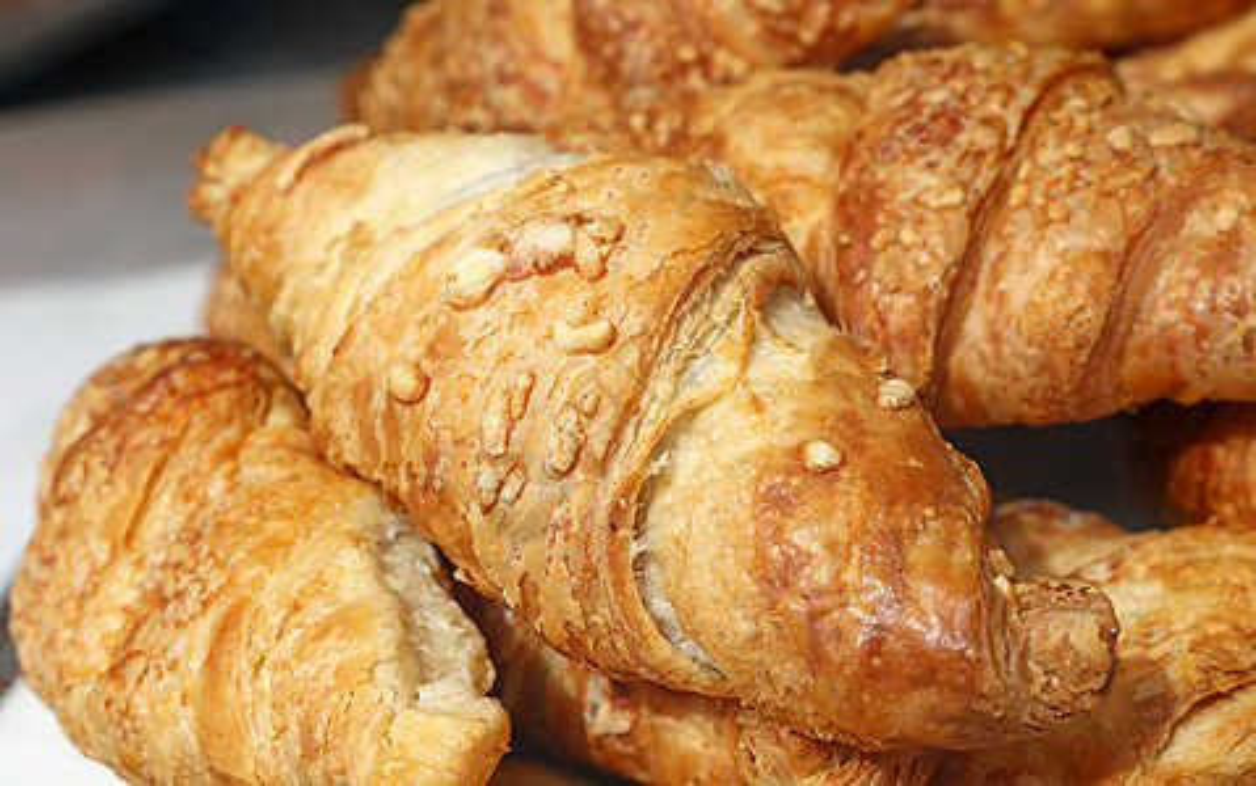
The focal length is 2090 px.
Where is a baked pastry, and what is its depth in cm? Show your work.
Position in the image: (646, 433)
Opposite edges: (213, 142), (1071, 716)
Span in the image = sqrt((1071 - 213)^2 + (716 - 142)^2) = 1032 px
Physical span: about 13.0 cm
Distance = focal length * physical span / span in the image = 2090 * 13.0 / 1032 = 26.3 cm
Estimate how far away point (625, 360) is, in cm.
26.1
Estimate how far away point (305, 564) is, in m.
0.285
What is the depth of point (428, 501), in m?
0.277
